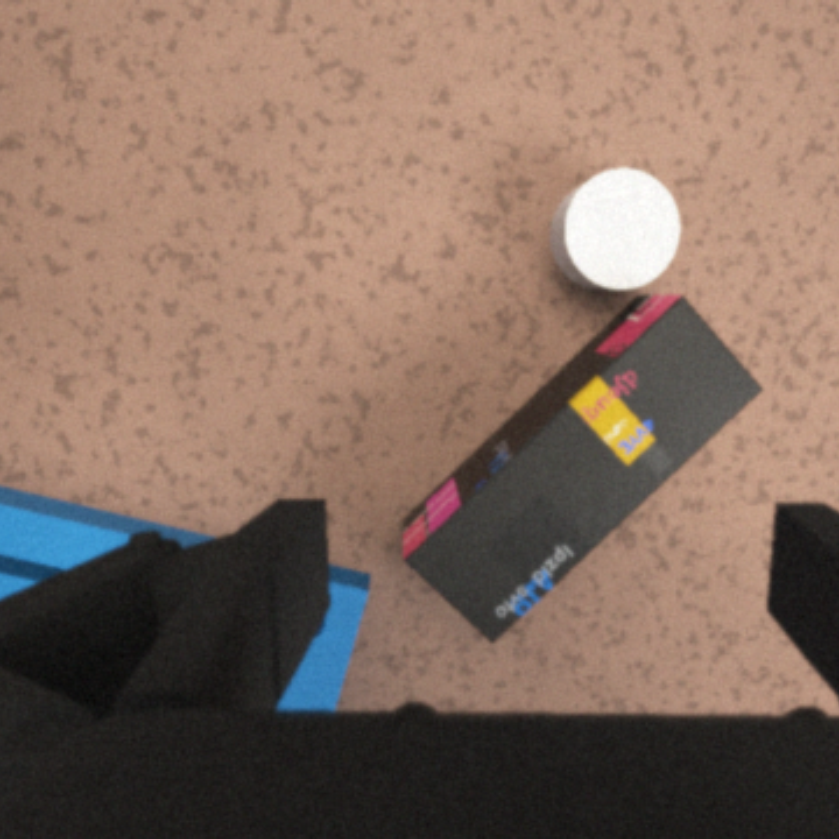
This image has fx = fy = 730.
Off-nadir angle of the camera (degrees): 10°
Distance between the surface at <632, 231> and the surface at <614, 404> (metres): 0.05m
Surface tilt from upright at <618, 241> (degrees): 90°
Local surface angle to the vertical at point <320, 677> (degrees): 90°
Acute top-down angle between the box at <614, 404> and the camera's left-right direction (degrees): 44°
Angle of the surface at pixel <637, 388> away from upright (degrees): 90°
